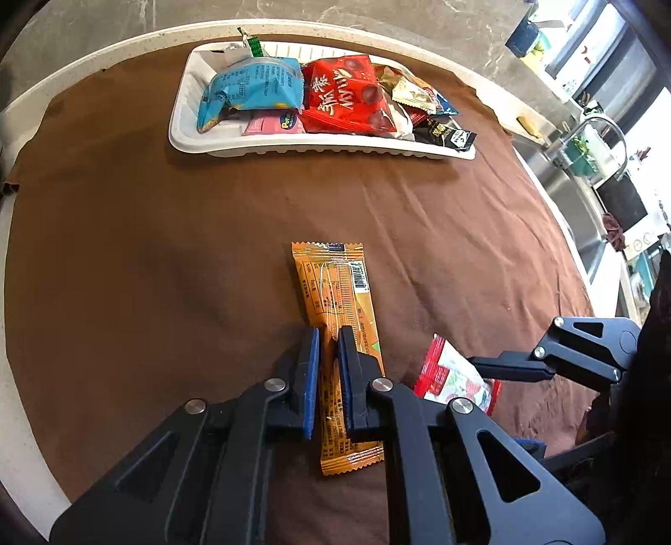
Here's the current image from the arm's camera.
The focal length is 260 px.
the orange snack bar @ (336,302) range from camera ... 13.4 centimeters
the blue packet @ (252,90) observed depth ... 14.9 centimeters
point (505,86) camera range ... 40.1 centimeters
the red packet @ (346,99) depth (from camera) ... 16.7 centimeters
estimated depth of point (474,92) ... 37.5 centimeters
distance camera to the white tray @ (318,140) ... 15.6 centimeters
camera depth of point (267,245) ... 14.6 centimeters
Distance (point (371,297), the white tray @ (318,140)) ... 10.5 centimeters
